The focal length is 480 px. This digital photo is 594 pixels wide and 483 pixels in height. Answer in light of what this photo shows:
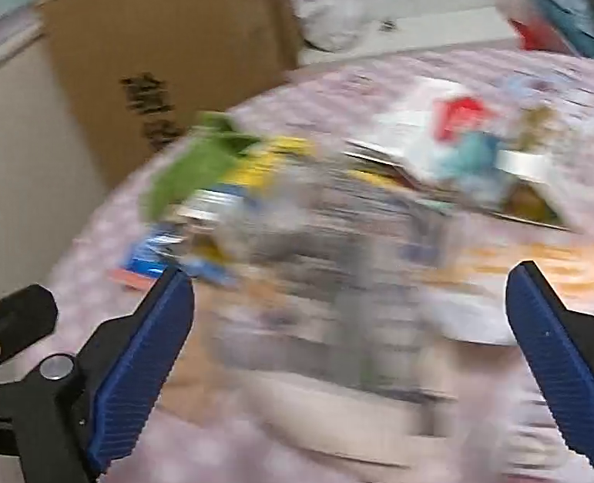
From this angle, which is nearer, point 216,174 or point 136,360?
point 136,360

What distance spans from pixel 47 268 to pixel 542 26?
1513mm

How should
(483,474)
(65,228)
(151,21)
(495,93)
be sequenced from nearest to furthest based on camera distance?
(483,474)
(495,93)
(151,21)
(65,228)

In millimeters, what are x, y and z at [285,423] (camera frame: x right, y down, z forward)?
(-6, 74, 183)

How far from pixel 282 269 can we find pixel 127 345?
12.2cm

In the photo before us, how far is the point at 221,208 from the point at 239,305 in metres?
0.07

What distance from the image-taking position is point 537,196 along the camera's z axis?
26.5cm

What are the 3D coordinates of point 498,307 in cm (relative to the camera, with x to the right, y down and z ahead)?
(8.2, 3.0, 18.6)

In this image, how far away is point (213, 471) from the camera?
20.3 centimetres

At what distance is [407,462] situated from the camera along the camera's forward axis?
17.8cm

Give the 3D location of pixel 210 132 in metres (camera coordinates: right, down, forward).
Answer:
(-0.063, -0.077, 0.334)

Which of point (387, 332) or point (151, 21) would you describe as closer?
point (387, 332)

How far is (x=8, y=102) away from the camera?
847 mm

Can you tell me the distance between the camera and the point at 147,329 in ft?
0.32

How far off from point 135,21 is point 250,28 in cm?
25.8

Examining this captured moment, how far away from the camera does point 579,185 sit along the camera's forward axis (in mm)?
263

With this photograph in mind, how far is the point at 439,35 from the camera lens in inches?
49.01

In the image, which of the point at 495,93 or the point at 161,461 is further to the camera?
the point at 495,93

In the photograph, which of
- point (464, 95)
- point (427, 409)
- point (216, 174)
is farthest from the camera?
point (464, 95)

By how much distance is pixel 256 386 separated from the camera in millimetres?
186

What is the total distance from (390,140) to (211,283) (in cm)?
15.1

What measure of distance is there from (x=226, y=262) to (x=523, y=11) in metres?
1.53

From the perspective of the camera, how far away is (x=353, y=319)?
0.687ft
